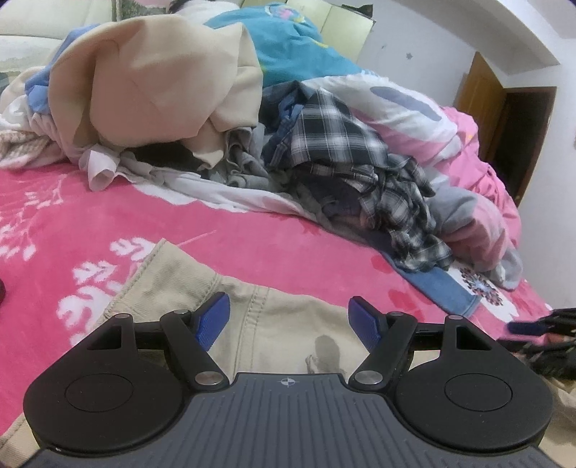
| the black-and-white plaid shirt seen at (335, 133) distance to camera | 0.385 meters |
| the pink quilt seen at (479, 169) distance to camera | 0.752 meters |
| the tan garment seen at (155, 83) distance to camera | 0.238 meters |
| the wooden door seen at (482, 97) distance to camera | 1.791 meters |
| the spot at (399, 92) distance to camera | 0.490 meters |
| the pink flowered bedspread seen at (252, 248) distance to camera | 0.283 meters |
| the spot at (297, 8) depth estimate | 1.528 meters |
